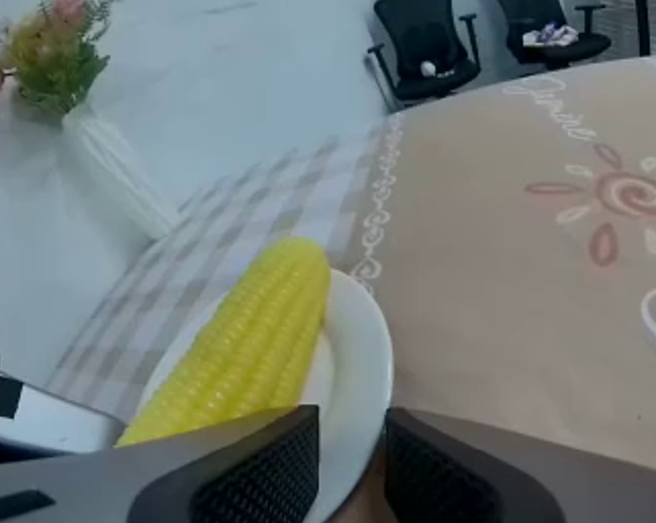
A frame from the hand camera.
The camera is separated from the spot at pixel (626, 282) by 0.093 metres.
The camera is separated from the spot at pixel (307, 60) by 1.000 metres.
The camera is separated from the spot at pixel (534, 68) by 1.671 metres.
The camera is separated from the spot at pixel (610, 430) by 0.066 metres.
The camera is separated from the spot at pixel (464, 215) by 0.169 metres.
